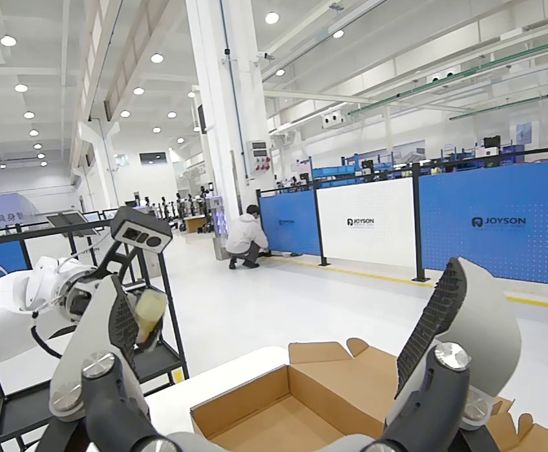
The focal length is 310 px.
**How far back from the lens is the surface at x=162, y=69? Round it.**
It's about 18 feet away.

**How far back from the lens is the surface at x=195, y=213? Round it.**
It's about 18 feet away.

**How far back from the lens is the surface at x=227, y=354? Round it.**
It's about 7 feet away.

